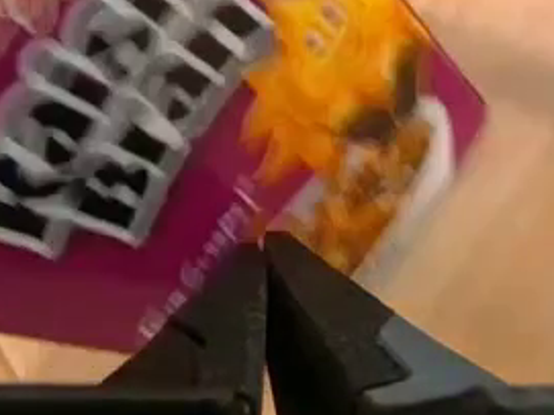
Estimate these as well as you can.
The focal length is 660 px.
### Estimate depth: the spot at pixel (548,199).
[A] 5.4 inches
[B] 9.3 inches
A

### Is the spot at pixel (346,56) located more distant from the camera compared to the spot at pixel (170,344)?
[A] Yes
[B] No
A

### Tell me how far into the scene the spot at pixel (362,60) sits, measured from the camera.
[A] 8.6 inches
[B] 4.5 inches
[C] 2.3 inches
B

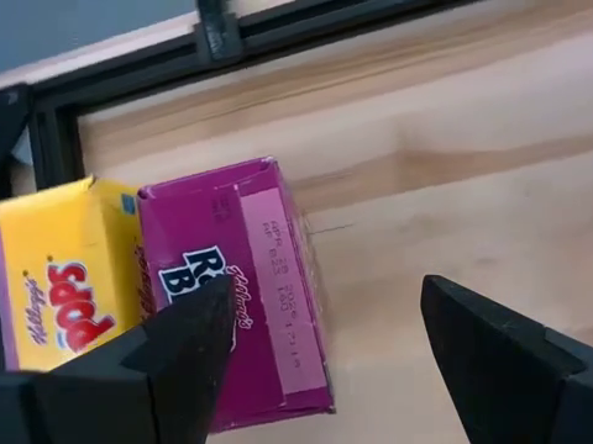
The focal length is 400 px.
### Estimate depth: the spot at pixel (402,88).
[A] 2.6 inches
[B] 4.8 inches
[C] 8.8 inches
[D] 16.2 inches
C

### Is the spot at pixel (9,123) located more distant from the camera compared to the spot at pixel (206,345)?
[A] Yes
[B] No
A

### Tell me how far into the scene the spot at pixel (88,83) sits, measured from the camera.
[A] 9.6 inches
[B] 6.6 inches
A

